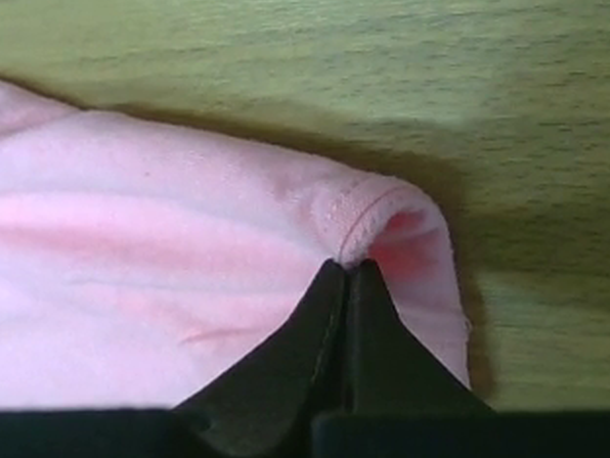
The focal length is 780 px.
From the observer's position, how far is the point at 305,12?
5.90 inches

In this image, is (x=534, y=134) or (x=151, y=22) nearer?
(x=534, y=134)

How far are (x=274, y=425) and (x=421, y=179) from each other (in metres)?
0.09

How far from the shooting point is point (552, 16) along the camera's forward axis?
5.03 inches

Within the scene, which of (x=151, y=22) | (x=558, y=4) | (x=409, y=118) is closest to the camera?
(x=558, y=4)

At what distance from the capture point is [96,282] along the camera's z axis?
0.20m

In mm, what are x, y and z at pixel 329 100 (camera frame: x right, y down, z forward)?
(5, -26, 155)

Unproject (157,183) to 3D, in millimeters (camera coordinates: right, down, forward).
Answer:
(-32, -10, 172)

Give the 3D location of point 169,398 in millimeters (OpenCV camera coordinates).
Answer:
(-34, 43, 203)

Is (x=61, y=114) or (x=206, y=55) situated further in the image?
(x=61, y=114)

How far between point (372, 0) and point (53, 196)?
9.1cm

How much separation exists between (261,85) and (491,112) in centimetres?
4.9

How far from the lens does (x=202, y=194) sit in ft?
0.55

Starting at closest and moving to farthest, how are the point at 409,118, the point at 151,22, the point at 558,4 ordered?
the point at 558,4
the point at 409,118
the point at 151,22

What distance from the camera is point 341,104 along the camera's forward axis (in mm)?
154

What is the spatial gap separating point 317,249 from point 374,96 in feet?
0.11

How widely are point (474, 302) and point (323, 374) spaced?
2.84 inches

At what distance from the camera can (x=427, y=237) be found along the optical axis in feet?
0.49

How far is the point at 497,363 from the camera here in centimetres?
16.1

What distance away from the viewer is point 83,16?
0.18 metres

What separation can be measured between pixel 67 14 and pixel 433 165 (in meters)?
0.09

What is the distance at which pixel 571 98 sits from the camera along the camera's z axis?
0.13 m

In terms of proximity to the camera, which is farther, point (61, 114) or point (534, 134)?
point (61, 114)
